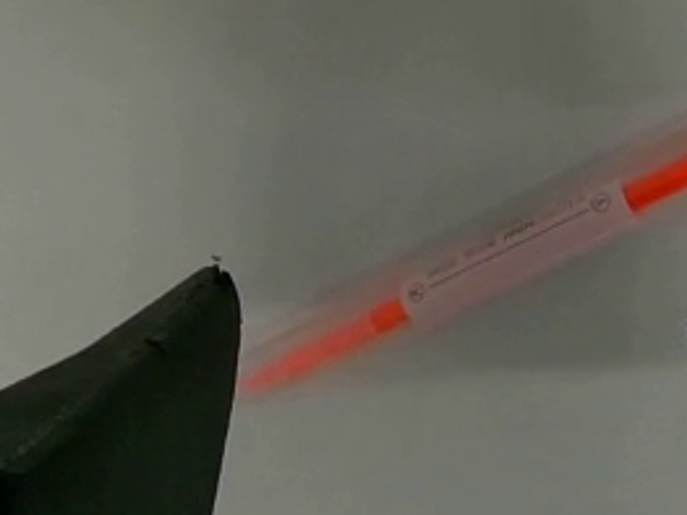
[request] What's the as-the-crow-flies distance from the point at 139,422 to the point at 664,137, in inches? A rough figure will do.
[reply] Looks like 4 in.
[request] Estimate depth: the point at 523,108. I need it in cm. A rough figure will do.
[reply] The point at 523,108 sits about 18 cm away.
